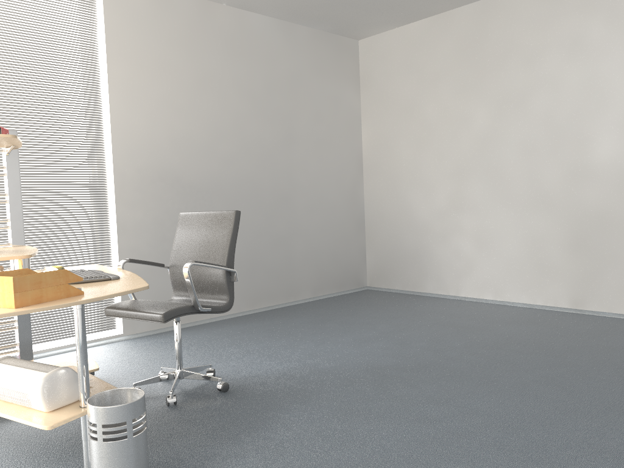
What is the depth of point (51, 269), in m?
3.197
